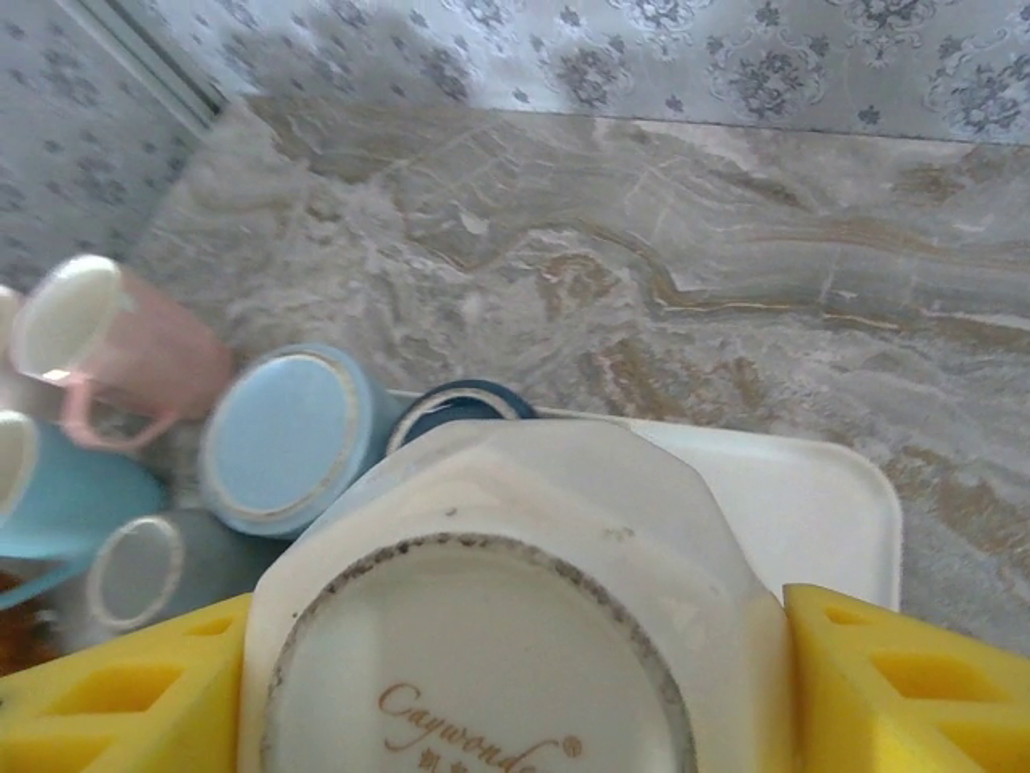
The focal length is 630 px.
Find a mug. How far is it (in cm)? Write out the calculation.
Pixel: (98, 334)
Edge pixels: (61, 421), (166, 296)
Apparent span = √((166 - 61)² + (421 - 296)²) = 163 px
Actual span ≈ 9.6 cm
Distance = focal length · actual span / apparent span = 630 · 9.6 / 163 = 37.1 cm
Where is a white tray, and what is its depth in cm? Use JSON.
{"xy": [810, 508], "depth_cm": 30.0}
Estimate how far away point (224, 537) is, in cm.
31.0
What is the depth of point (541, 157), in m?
0.451
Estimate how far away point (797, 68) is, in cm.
35.1
